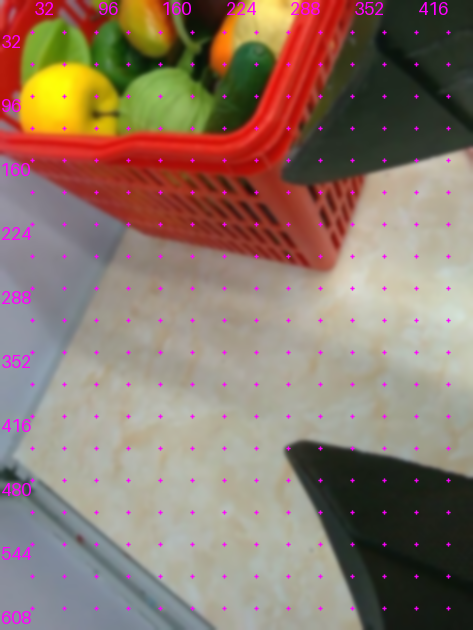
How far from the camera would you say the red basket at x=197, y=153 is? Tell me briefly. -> Close to 0.22 m.
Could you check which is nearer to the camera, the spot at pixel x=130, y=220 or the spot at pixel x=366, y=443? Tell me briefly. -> The spot at pixel x=366, y=443 is the nearer one.
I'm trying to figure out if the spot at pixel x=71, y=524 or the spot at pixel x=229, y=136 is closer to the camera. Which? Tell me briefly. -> Closer: the spot at pixel x=229, y=136
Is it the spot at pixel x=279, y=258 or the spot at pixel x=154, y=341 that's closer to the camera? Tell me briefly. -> The spot at pixel x=279, y=258 is the nearer one.
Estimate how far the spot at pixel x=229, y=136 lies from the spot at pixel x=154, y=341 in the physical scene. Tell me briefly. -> They're about 0.32 m apart.
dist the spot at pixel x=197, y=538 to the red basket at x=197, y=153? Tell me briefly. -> About 0.35 m.
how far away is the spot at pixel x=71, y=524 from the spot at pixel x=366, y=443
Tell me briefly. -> Roughly 0.33 m in a straight line.
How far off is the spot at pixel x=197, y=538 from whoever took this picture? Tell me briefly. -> I'd estimate 0.40 m.
